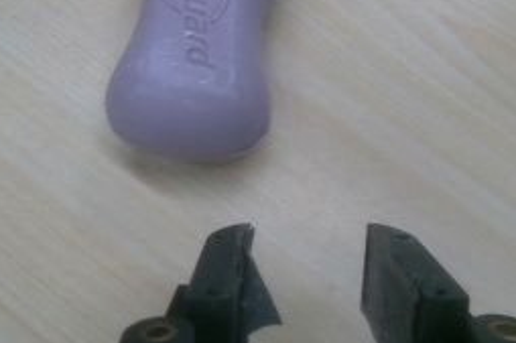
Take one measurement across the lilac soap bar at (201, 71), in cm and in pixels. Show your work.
Real size ≈ 4.3 cm
Edges: (115, 67), (262, 74)
Size in pixels = √((262 - 115)² + (74 - 67)²) = 147 px
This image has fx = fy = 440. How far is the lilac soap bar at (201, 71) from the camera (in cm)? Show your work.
Distance from the camera = focal length · real size / size in pixels = 440 · 4.3 / 147 = 12.9 cm
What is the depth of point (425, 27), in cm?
17.4
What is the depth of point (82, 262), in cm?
14.5
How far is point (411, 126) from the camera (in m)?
0.164
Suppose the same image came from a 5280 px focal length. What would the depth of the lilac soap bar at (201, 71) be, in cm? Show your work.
Distance from the camera = focal length · real size / size in pixels = 5280 · 4.3 / 147 = 154.4 cm
